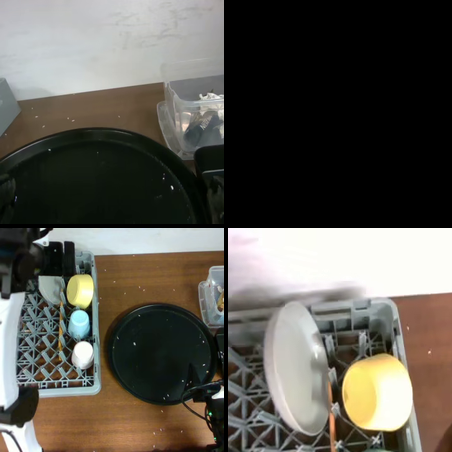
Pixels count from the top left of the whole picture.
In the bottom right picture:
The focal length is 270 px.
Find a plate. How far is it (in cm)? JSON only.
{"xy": [296, 369], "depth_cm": 39.9}
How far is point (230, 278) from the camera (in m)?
0.45
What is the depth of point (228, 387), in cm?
41.6
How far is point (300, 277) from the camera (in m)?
0.47
